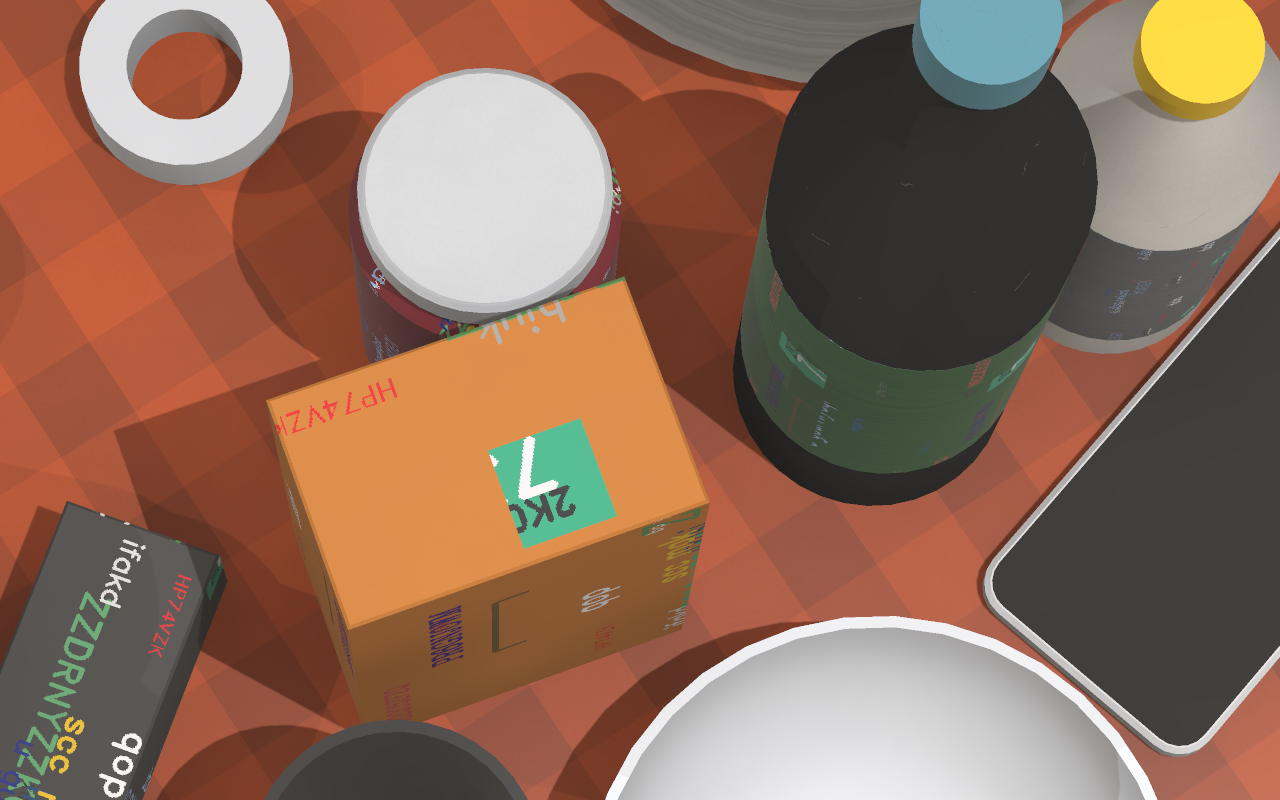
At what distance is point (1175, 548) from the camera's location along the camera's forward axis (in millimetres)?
1175

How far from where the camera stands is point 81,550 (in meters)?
1.137

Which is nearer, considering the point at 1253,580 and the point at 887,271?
the point at 887,271

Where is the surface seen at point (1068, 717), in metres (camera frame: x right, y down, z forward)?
(0.112, 0.083, 1.127)

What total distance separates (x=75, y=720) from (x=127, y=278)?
5.31 inches

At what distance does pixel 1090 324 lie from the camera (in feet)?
3.837

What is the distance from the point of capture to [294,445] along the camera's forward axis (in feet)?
3.341

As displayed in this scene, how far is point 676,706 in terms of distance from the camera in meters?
1.114

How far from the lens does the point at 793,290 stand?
1.034 meters

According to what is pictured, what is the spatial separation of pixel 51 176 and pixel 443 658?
20.4 centimetres

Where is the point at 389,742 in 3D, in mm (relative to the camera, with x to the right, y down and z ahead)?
(-62, 84, 1059)

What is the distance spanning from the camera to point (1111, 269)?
111.8 cm

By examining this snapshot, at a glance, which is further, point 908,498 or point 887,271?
point 908,498

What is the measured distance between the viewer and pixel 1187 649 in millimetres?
1169

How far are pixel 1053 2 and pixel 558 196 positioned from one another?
0.650 ft

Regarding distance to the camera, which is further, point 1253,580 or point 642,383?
point 1253,580

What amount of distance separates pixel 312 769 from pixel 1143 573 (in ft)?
0.825

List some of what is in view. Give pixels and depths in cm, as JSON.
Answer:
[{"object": "bottle", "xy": [912, 249], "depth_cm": 98.1}, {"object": "box", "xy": [493, 505], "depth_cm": 101.6}]
